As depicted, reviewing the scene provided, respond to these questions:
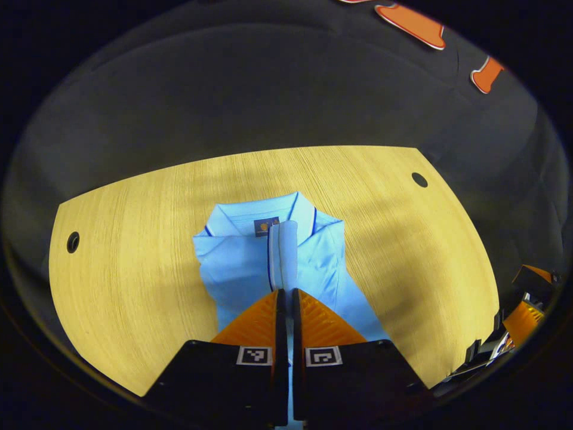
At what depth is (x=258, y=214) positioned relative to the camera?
316 millimetres

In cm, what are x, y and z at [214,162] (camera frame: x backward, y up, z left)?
(-37.5, 12.9, 15.4)

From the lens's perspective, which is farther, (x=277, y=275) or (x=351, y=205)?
(x=351, y=205)

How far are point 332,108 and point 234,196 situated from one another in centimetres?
26.8

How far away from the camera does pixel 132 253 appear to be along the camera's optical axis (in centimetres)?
25.0

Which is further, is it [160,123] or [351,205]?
[351,205]

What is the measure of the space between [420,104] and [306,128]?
0.908ft

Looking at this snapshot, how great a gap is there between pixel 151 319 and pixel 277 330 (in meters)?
0.257

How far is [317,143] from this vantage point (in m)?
0.410

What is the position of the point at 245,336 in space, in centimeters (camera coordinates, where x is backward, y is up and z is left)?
(-8.0, -7.2, 2.2)

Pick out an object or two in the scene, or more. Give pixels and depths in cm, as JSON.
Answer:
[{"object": "light blue polo shirt", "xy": [242, 263], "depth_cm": 25.9}, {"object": "wooden table", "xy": [134, 286], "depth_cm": 21.9}]

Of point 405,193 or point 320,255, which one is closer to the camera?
point 320,255

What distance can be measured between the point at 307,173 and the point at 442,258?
14.66 inches

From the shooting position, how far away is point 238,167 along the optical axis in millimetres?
375

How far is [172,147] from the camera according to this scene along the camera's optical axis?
0.949 feet

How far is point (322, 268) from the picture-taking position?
0.272 m

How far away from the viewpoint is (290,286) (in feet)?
0.508

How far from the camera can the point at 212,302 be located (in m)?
0.231
